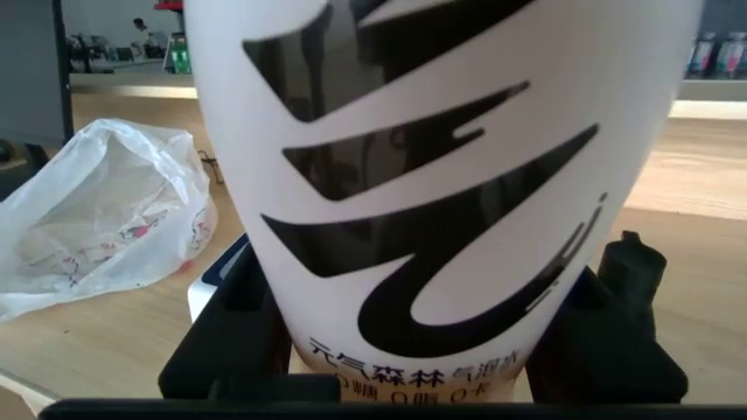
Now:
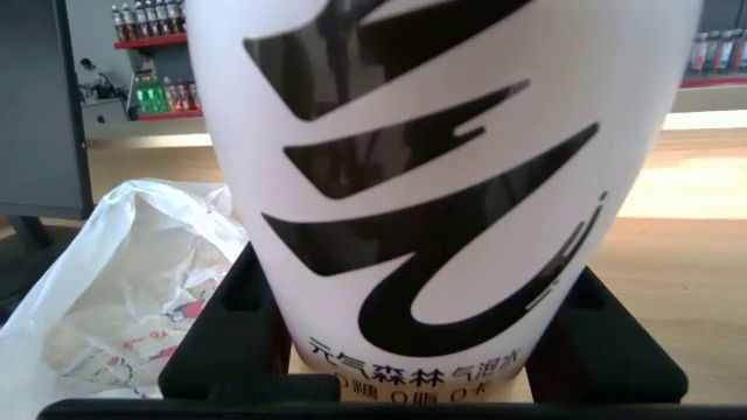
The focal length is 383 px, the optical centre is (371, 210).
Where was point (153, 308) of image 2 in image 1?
[113, 228]
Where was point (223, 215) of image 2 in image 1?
[172, 155]
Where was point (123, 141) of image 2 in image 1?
[114, 90]
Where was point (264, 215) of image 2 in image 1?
on the gripper
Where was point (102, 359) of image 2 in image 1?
[60, 258]
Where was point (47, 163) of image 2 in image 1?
[46, 101]
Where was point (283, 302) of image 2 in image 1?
on the gripper
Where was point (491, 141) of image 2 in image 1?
moved
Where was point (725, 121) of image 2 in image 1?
hidden
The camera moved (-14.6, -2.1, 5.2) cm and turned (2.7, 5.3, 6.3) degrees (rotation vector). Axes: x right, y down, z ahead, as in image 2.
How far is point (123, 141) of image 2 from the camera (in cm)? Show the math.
In image 1: (114, 90)
Lens distortion: small
With the camera's turn undone = (114, 90) rotated by (-2.7, -5.3, -6.3) degrees = (51, 134)
Disparity in x = 51 - 123 = -72 px
Pixels from centre = 51 - 371 = -320 px
Depth = (focal length · move right - pixels from centre · move ahead) / disparity = (383 · (-14.6) - (-320) · 5.2) / (-72) = (-5591.8 - (-1664)) / (-72) = -3927.8 / (-72) = 54.6 cm
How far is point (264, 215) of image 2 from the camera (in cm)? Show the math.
In image 1: it moves with the camera, so can't triangulate
Depth by eye ≈ 6.0 cm
